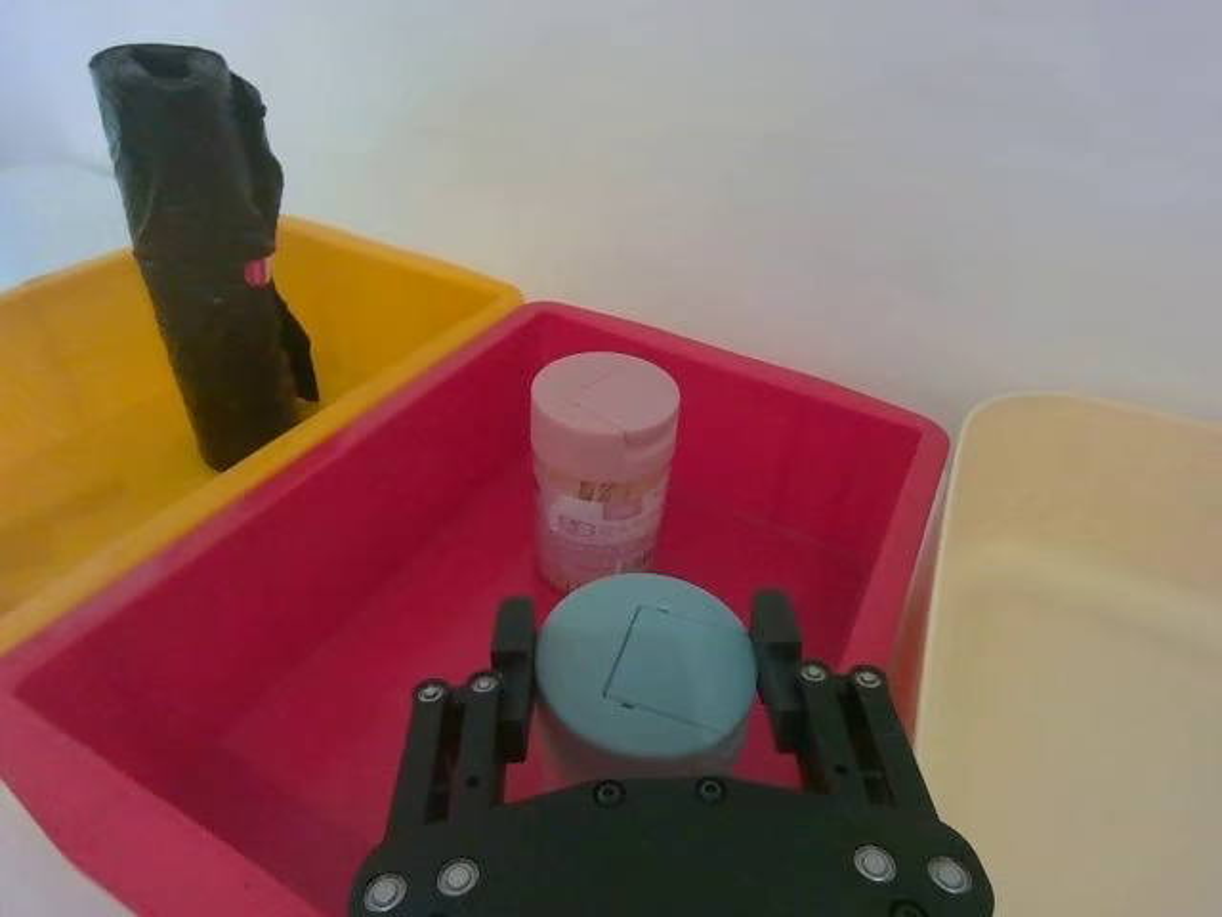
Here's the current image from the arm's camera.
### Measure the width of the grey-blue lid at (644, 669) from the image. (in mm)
48 millimetres

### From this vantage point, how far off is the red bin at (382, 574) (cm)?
27.6 centimetres

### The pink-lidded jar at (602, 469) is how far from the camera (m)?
0.240 metres

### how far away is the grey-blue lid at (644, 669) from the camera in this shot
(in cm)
16.3 centimetres

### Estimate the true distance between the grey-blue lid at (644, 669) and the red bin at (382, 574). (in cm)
14.6 centimetres

